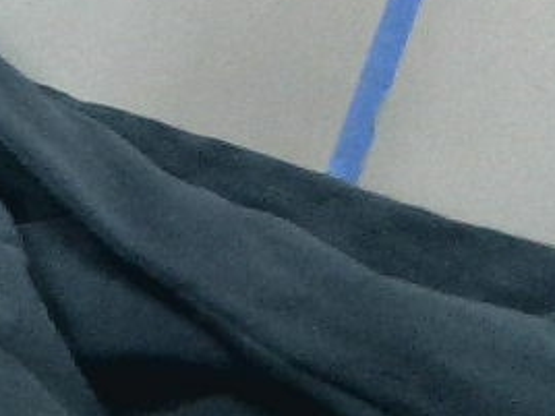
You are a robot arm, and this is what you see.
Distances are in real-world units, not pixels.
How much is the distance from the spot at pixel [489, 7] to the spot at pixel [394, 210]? 0.076 m.
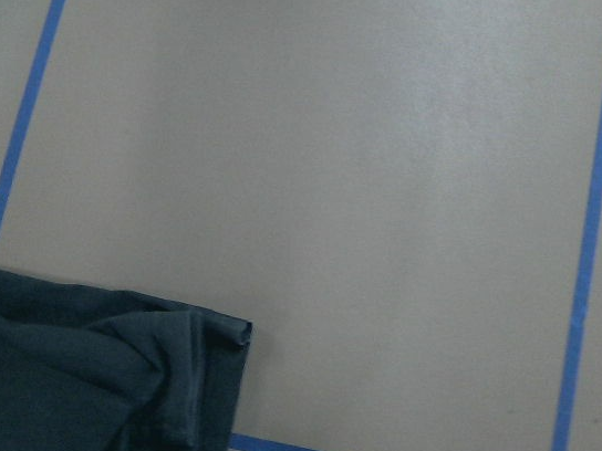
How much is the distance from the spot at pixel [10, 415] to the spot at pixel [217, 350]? 0.133 m.
